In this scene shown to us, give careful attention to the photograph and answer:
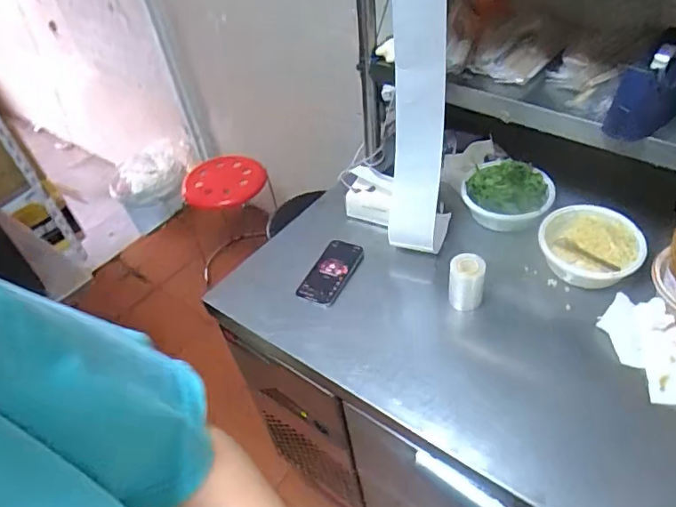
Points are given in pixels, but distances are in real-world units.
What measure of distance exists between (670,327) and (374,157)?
690mm

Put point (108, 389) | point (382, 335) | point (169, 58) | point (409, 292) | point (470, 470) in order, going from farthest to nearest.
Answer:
point (169, 58), point (409, 292), point (382, 335), point (470, 470), point (108, 389)

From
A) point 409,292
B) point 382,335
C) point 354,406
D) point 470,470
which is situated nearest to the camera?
point 470,470

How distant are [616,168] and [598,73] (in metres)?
0.192

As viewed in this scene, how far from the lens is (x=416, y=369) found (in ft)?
2.700

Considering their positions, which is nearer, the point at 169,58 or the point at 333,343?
the point at 333,343

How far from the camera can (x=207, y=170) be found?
76.07 inches

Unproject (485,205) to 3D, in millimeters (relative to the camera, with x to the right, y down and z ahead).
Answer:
(280, -90, 982)

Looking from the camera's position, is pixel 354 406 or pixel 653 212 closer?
pixel 354 406

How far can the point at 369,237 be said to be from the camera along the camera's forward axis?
1040mm

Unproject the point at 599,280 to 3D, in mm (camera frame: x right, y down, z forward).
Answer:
(429, 45, 832)

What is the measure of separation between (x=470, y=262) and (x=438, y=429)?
0.832ft

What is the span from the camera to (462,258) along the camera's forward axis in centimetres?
83.5

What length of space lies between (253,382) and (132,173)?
5.751ft

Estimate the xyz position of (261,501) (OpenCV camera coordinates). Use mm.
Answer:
(-52, 169, 368)

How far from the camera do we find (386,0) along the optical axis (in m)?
1.150

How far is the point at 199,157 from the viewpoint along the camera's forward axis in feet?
8.326

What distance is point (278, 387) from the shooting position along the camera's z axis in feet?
3.367

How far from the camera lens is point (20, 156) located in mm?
2063

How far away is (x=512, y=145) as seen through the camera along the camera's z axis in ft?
3.221

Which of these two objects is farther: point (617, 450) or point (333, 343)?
point (333, 343)

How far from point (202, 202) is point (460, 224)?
1093 millimetres

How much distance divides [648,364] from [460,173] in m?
0.501
